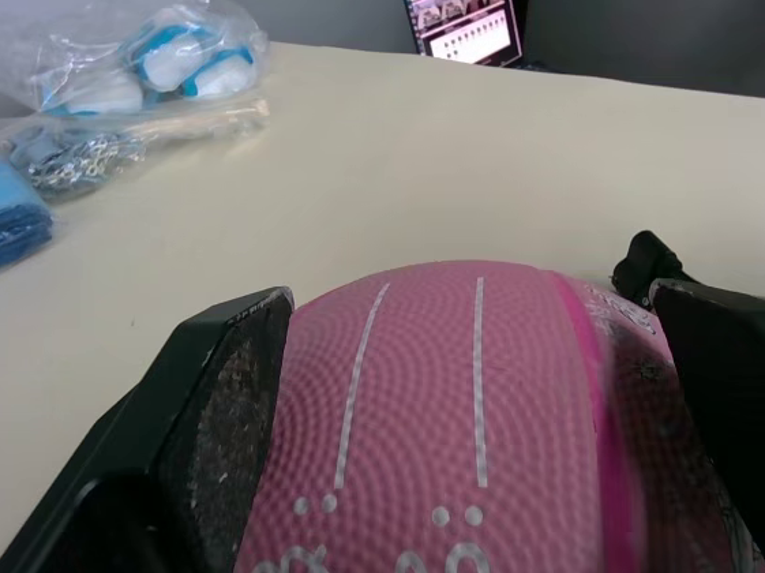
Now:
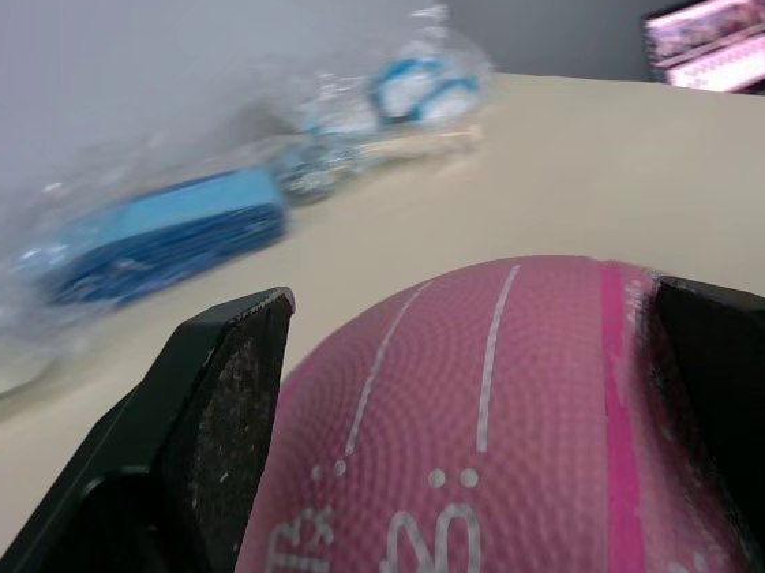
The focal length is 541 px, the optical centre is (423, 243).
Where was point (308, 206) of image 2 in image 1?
[72, 203]
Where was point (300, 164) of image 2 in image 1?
[55, 152]
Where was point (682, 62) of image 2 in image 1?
[440, 33]
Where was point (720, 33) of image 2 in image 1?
[468, 8]
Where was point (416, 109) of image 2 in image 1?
[189, 83]
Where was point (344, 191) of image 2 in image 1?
[117, 181]
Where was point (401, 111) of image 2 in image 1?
[171, 85]
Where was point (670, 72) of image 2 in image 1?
[431, 44]
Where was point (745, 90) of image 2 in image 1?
[488, 61]
